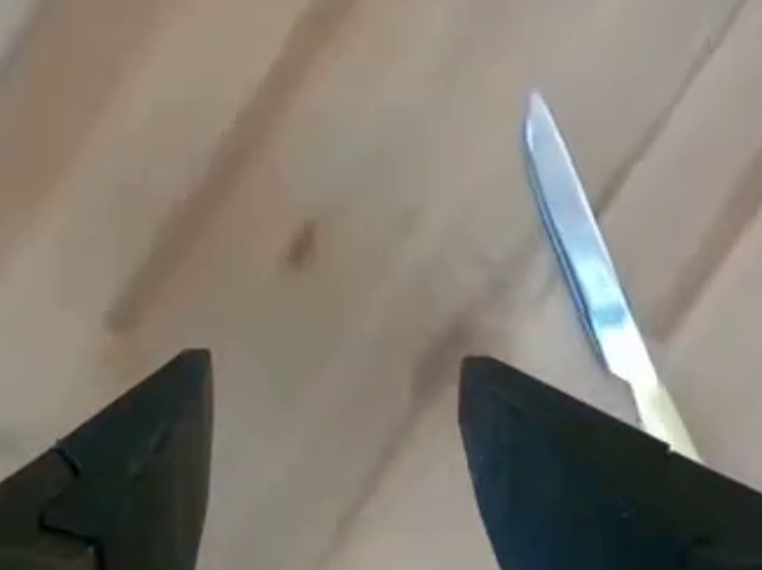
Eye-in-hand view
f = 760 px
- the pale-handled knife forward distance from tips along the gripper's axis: 17 centimeters
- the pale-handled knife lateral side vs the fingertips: right
